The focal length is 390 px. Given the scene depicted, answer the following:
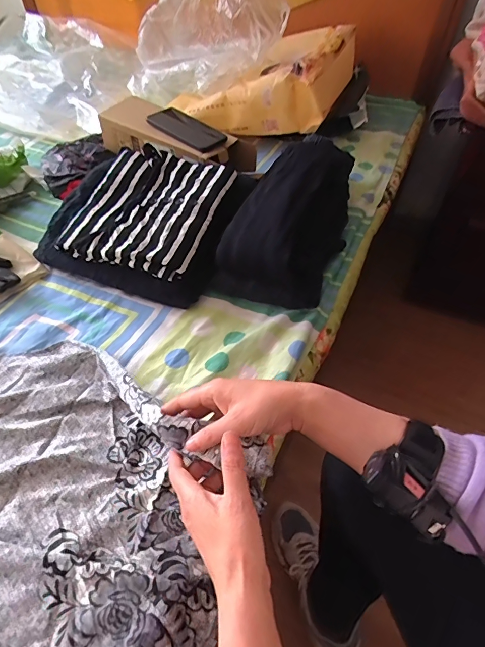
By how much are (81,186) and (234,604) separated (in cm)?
64.9

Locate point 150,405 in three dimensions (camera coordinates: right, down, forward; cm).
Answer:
(-9.5, 8.5, 40.6)

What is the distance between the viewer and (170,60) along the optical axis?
97.4cm

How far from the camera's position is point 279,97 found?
831 millimetres

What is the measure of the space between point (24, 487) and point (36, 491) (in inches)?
0.66

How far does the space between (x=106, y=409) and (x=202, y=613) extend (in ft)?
0.799

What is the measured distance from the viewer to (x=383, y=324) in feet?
4.568

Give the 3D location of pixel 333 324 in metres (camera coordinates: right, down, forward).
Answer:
(0.144, 0.002, 0.619)

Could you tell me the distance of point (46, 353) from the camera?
54.0 centimetres

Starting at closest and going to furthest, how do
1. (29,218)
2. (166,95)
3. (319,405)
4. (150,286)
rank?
(319,405), (150,286), (29,218), (166,95)

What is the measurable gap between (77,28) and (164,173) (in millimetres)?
827

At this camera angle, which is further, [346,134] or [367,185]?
[346,134]

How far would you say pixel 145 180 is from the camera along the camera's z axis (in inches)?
26.87

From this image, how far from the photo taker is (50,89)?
1095 millimetres

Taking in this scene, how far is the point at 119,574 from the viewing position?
1.224ft

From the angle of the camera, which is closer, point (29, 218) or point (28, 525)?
point (28, 525)

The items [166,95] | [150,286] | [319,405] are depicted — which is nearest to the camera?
[319,405]

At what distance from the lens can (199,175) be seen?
674 mm

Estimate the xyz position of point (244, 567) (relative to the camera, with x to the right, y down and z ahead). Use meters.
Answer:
(0.002, 0.181, 0.290)

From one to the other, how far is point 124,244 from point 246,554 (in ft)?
1.450

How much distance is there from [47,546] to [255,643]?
234 millimetres

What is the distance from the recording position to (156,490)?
0.424m

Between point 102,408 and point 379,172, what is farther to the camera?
point 379,172
